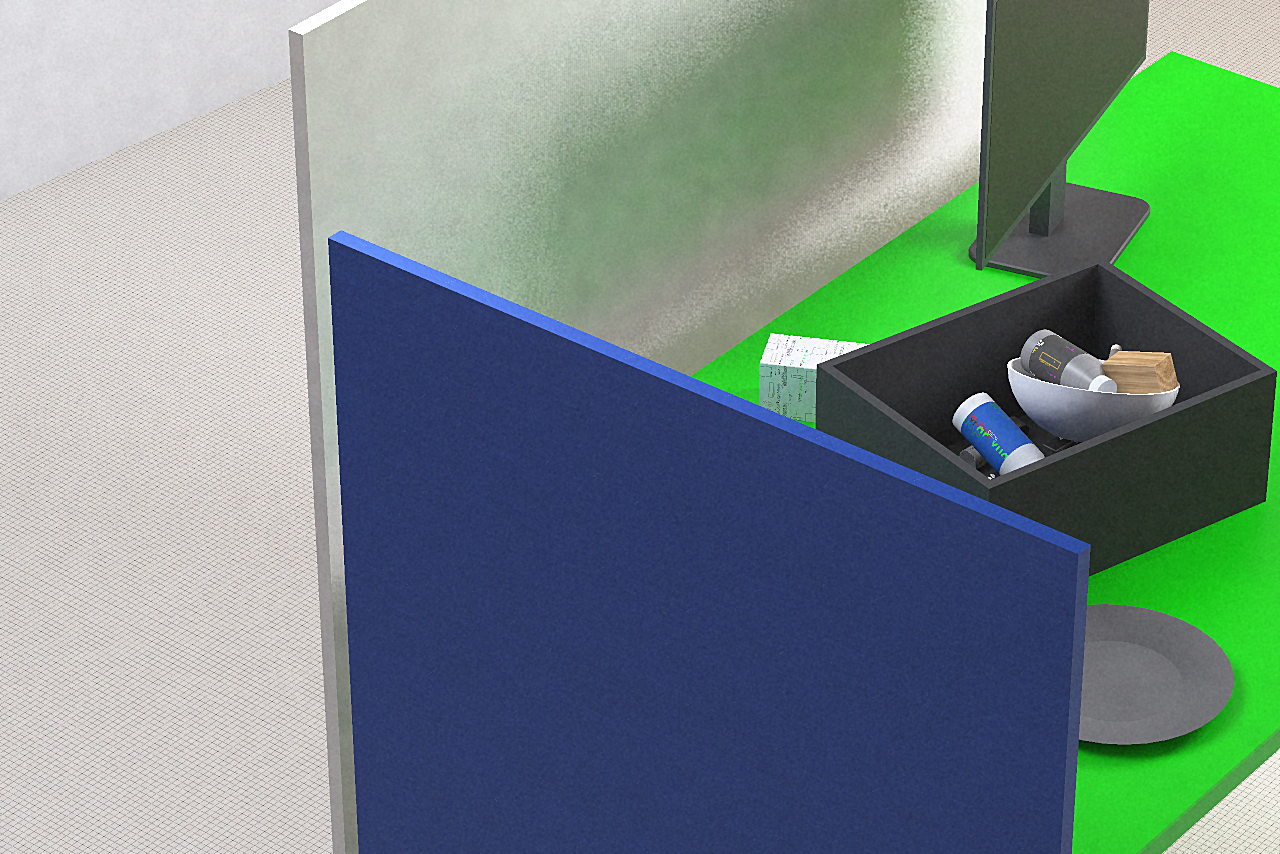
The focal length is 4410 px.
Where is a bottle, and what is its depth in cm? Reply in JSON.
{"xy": [994, 434], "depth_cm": 476.9}
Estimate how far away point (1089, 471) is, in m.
4.68
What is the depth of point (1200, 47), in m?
7.77
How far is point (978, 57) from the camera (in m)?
5.65
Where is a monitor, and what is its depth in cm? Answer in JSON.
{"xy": [1043, 125], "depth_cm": 519.2}
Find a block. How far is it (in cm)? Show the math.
Location: (1141, 372)
Edge pixels: (1105, 372), (1174, 372)
Apparent span = 1174 - 1105 = 69 px
Physical span ≈ 7.6 cm
Distance = focal length × physical span / apparent span = 4410 × 7.6 / 69 = 485.7 cm
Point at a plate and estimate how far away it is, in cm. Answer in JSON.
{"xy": [1148, 676], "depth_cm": 460.0}
